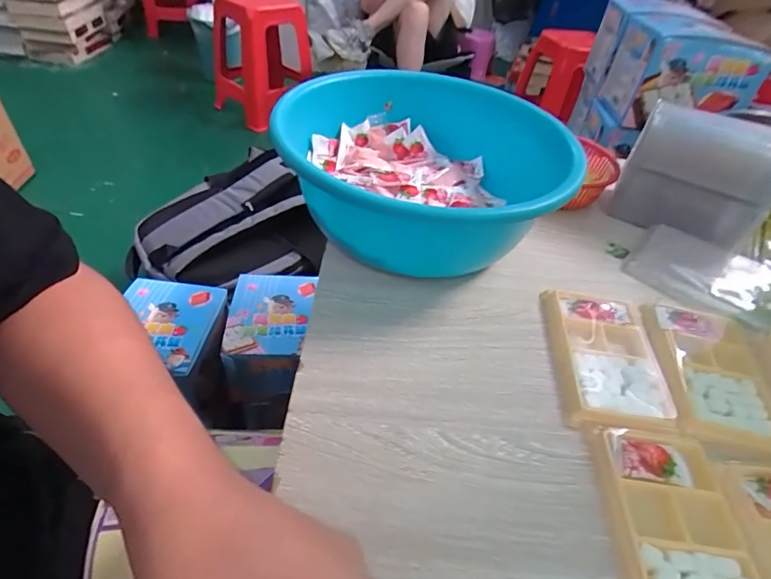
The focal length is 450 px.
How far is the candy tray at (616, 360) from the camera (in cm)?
37.0
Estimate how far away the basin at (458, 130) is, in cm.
46.3
